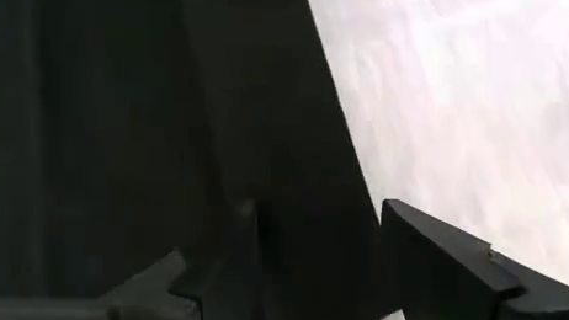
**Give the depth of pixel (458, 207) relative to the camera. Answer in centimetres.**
13.9 cm.

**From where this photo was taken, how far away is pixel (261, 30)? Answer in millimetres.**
145 mm.

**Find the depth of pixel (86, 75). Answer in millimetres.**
147 mm.

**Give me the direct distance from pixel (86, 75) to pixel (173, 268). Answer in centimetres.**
10.8 cm.

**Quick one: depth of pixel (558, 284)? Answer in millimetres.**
63 mm.

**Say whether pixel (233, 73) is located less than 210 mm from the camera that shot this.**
Yes.

